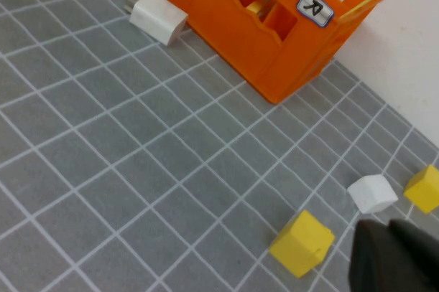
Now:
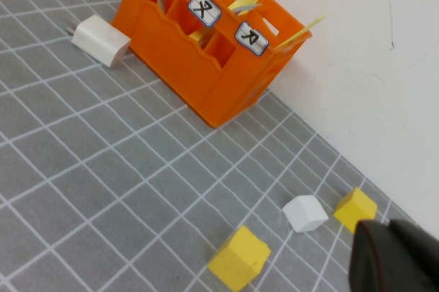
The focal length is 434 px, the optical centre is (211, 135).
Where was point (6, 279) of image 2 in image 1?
[76, 265]
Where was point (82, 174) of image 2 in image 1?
[144, 159]
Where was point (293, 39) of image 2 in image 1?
[362, 6]
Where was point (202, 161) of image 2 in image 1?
[262, 140]
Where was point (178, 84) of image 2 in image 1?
[237, 59]
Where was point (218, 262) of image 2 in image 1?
[279, 246]
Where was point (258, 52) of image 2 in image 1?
[322, 24]
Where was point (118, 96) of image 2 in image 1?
[176, 76]
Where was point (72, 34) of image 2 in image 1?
[129, 13]
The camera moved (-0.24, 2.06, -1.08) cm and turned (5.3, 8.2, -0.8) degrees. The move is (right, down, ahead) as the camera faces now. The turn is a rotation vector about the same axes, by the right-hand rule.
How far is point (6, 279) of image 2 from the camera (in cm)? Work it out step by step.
Same point in image 1: (76, 265)
Lens distortion: small
Without the rotation = (76, 265) rotated by (-5.3, -8.2, 0.8) degrees = (-4, 317)
Disparity in y = 317 − 279 = 38 px
Pixels from centre = 317 − 135 = 182 px
Depth = (focal length × move down − pixels from centre × move ahead) / disparity = (434 × 2.06 − 182 × (-1.08)) / 38 = (894.04 − (-196.56)) / 38 = 1090.6 / 38 = 28.7 cm
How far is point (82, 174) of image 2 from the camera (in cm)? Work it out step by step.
Same point in image 1: (144, 159)
Lens distortion: small
Without the rotation = (144, 159) rotated by (-5.3, -8.2, 0.8) degrees = (77, 200)
Disparity in y = 200 − 174 = 26 px
Pixels from centre = 200 − 135 = 65 px
Depth = (focal length × move down − pixels from centre × move ahead) / disparity = (434 × 2.06 − 65 × (-1.08)) / 26 = (894.04 − (-70.2)) / 26 = 964.24 / 26 = 37.1 cm
